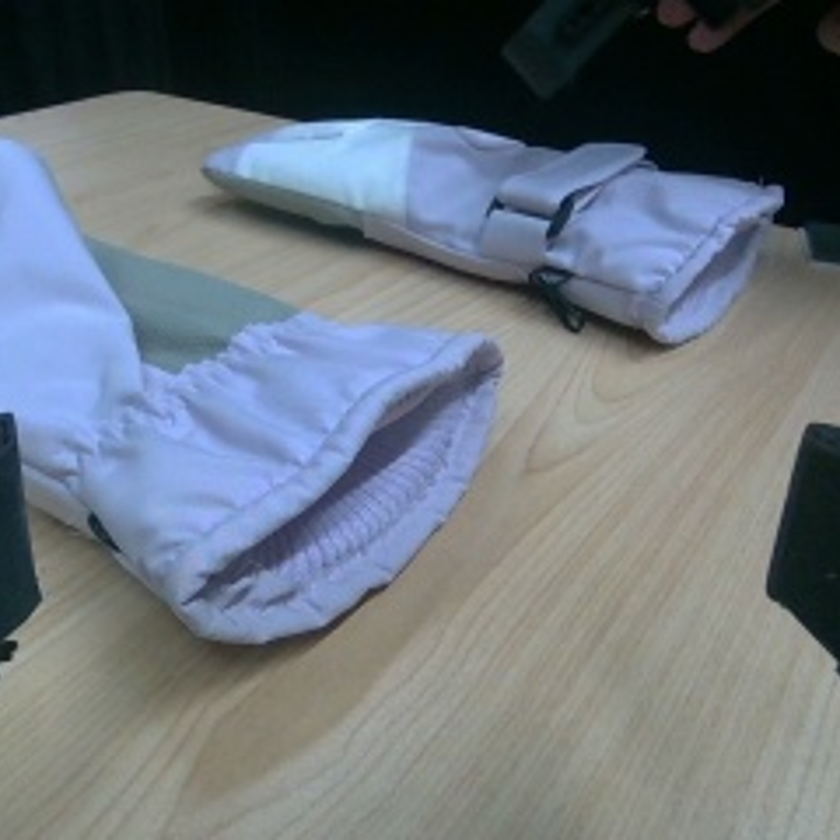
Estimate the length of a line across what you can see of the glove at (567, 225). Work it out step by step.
Real size ≈ 22.5 cm
Endpoints: (259, 136), (747, 277)
Apparent size = √((747 - 259)² + (277 - 136)²) = 508 px
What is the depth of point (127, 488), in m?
0.153
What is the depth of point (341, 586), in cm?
16.3
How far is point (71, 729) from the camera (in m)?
0.143
